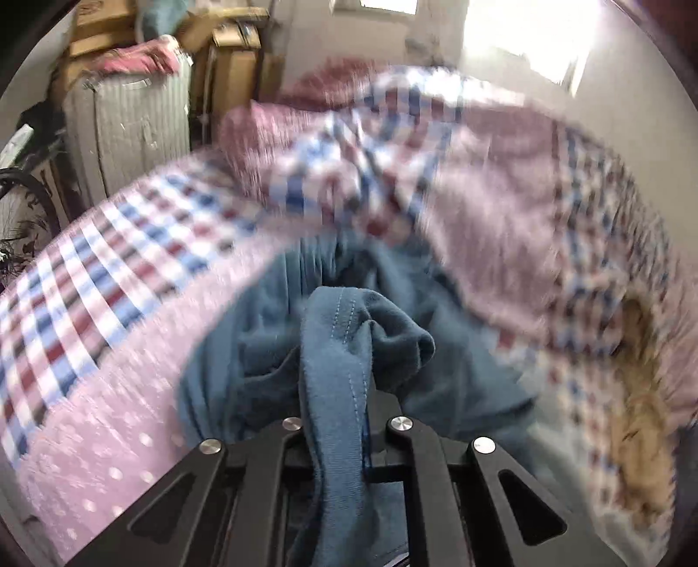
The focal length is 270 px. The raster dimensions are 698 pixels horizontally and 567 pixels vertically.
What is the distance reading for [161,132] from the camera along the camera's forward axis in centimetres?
58.3

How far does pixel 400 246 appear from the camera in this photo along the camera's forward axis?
312 millimetres

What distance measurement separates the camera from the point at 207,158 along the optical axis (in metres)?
0.431

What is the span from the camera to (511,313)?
0.303 m

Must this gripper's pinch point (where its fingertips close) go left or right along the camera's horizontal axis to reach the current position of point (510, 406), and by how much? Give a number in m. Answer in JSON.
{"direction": "right", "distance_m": 0.117}

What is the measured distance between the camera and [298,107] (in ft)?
1.732

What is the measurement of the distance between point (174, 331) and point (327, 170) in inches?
10.46

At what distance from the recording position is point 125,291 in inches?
8.75

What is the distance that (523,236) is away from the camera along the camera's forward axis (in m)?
0.314

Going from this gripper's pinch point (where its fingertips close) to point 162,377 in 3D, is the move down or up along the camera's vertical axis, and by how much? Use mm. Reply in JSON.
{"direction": "down", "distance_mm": 30}

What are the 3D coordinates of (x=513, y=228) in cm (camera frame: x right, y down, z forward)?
(24.4, -10.5, 31.8)

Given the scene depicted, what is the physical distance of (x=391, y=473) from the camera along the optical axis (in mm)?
65

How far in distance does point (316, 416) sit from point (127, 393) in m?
0.198

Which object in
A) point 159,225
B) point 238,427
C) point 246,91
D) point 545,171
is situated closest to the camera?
point 238,427

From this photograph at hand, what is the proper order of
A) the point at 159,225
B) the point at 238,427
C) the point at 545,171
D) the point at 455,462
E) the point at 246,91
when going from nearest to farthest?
1. the point at 455,462
2. the point at 238,427
3. the point at 159,225
4. the point at 545,171
5. the point at 246,91

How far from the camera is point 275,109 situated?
1.377 feet

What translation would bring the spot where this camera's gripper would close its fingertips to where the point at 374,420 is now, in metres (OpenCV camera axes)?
(0.010, 0.003, -0.050)

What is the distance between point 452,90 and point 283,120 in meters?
0.362

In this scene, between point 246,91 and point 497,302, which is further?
point 246,91

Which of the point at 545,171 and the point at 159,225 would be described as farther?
the point at 545,171

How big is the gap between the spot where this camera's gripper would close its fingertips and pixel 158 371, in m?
0.169

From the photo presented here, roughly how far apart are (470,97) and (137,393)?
0.690 m

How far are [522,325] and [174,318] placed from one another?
0.410 m

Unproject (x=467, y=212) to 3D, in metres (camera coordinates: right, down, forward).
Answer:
(0.158, -0.114, 0.303)

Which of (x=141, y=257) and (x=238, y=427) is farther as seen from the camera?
(x=141, y=257)

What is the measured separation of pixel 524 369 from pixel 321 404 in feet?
0.982

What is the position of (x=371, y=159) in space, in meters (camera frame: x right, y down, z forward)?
(0.040, -0.200, 0.338)
